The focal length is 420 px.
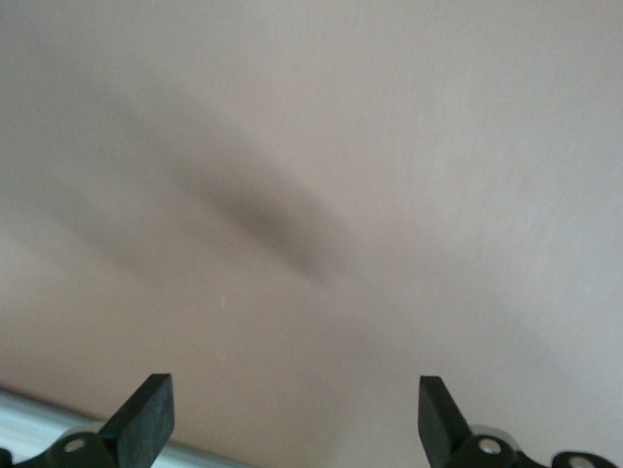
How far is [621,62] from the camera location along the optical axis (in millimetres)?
193

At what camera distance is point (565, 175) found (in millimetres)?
211

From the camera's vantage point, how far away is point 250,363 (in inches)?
9.97

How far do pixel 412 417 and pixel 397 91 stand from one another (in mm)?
200

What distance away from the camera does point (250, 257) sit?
0.230 meters

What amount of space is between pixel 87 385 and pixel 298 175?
18.8 cm

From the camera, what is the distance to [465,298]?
0.235 metres

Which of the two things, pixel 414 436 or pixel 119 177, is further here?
pixel 414 436

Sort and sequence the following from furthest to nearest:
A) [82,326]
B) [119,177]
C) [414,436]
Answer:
[414,436], [82,326], [119,177]

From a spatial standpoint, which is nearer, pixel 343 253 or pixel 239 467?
pixel 343 253

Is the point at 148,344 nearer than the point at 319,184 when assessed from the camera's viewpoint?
No

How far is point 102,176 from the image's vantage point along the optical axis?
21.6cm

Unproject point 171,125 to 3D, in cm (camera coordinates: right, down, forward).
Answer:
(-6.8, -5.3, 20.7)

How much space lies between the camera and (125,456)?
0.381ft

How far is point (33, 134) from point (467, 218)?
8.83 inches

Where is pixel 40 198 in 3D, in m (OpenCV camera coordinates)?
(-0.142, -0.018, 0.221)

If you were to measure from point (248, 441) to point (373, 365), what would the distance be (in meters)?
0.101

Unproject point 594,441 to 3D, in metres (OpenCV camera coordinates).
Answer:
(0.189, 0.139, 0.269)

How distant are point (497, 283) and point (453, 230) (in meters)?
0.043

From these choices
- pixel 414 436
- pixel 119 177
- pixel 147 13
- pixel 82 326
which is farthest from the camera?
pixel 414 436

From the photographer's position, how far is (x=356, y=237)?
8.84 inches

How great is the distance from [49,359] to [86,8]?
0.198 m

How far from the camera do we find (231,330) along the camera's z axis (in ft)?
0.805
